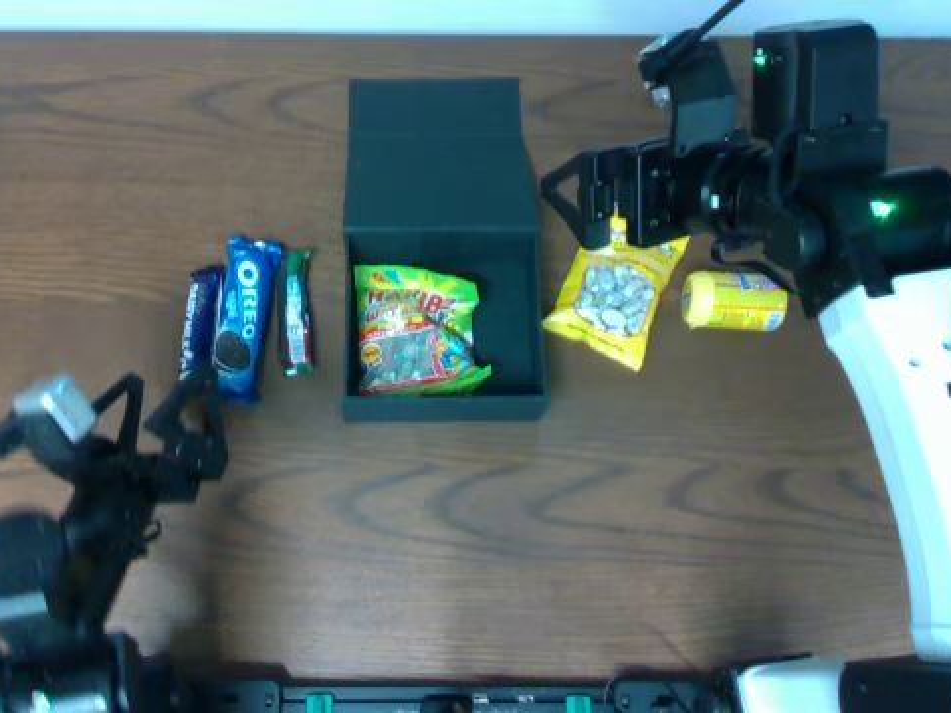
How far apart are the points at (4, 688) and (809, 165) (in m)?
0.57
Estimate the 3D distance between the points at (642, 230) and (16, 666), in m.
0.50
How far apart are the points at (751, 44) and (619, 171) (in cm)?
11.2
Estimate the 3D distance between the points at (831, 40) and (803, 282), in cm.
12.5
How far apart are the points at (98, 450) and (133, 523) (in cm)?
5.9
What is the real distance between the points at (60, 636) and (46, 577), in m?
0.05
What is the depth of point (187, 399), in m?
0.65
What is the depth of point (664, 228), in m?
0.60
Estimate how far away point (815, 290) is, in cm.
47.0
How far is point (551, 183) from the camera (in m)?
0.64
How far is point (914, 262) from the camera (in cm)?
43.5
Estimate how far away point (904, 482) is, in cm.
43.6
